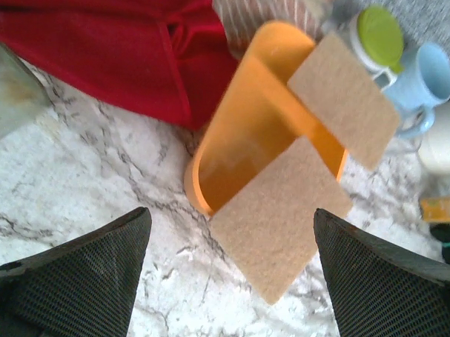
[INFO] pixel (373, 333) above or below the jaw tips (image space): Below.
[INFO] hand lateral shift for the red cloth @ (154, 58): 0.067 meters to the left.
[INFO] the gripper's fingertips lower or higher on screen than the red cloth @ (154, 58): Lower.
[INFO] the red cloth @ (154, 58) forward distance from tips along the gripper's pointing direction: 0.173 meters.
